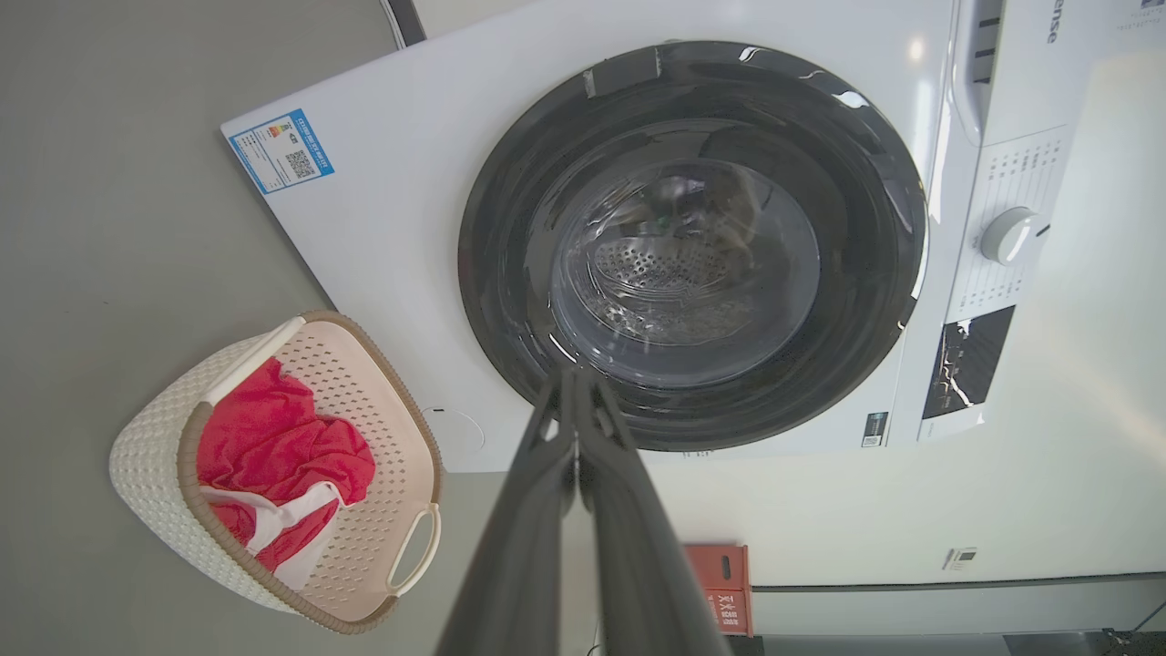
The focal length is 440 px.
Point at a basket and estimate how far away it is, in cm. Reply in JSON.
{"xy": [325, 352], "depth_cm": 48.9}
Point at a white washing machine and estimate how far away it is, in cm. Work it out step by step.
Position in the image: (706, 197)
Endpoints: (296, 246), (1051, 207)
Span in pixels = √((1051 - 296)² + (246 - 207)²) = 756 px
Actual span ≈ 81.0 cm
Distance from the camera = focal length · actual span / span in pixels = 440 · 81.0 / 756 = 47.1 cm
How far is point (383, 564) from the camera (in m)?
0.492
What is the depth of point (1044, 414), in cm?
106.5
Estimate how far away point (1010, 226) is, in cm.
39.8
